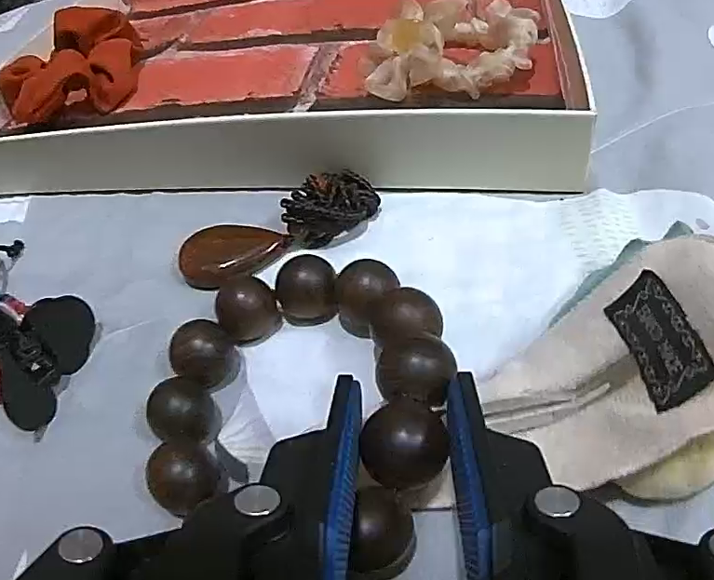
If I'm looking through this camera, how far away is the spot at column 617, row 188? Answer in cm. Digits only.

18.9

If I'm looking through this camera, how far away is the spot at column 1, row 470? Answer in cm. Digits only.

14.9

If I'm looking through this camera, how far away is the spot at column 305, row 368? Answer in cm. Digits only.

16.3

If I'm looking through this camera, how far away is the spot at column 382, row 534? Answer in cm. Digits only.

10.5

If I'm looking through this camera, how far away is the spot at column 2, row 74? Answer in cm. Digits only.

27.6

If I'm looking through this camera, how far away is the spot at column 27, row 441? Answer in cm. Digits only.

15.6

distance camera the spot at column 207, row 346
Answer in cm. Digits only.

15.5

